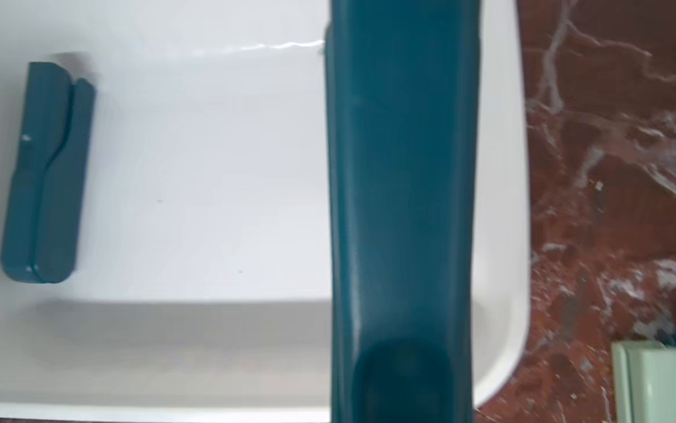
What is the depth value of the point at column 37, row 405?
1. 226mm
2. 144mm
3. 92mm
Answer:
1.
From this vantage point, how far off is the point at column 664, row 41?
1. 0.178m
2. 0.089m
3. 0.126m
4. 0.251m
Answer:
4.
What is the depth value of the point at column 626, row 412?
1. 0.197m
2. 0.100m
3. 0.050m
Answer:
1.
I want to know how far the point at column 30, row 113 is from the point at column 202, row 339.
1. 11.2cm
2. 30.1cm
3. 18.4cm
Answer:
3.
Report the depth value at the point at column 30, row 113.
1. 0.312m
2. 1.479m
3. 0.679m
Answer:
1.
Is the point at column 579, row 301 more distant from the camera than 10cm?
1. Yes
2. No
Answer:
1.
